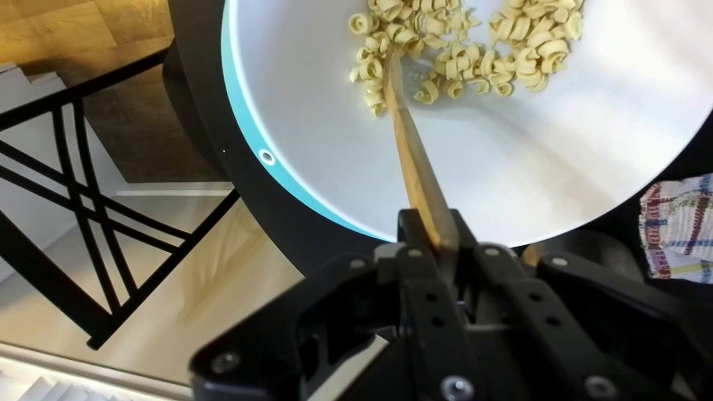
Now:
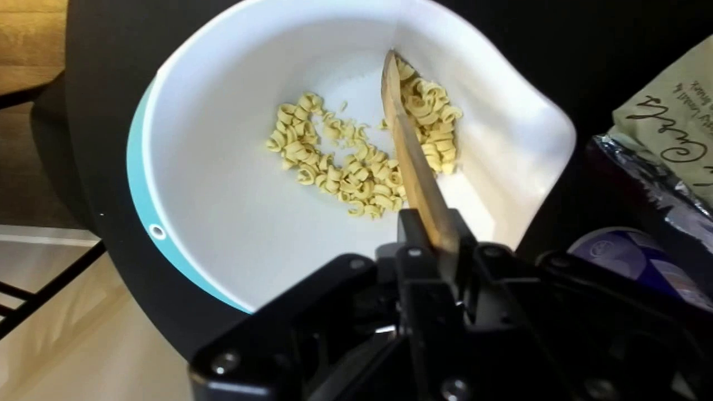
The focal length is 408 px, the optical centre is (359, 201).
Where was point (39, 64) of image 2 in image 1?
[167, 34]
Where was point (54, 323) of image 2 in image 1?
[212, 260]
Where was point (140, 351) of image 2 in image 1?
[280, 283]
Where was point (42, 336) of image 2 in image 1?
[204, 270]
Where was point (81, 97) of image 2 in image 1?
[185, 34]
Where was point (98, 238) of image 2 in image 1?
[233, 184]
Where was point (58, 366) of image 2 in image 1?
[219, 295]
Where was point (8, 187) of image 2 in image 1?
[163, 149]
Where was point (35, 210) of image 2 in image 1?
[186, 168]
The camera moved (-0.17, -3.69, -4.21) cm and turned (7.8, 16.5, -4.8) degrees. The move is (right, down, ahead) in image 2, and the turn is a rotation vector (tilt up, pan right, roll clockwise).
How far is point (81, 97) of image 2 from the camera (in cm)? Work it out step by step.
Same point in image 1: (185, 34)
Lens distortion: small
With the camera's turn undone = (185, 34) rotated by (-7.8, -16.5, 4.8) degrees = (52, 52)
Disparity in y = 52 - 97 = -45 px
Pixels from centre = 52 - 201 = -149 px
Depth = (focal length · move down - pixels from centre · move ahead) / disparity = (408 · (-3.69) - (-149) · (-4.21)) / (-45) = (-1505.52 - 627.29) / (-45) = -2132.81 / (-45) = 47.4 cm
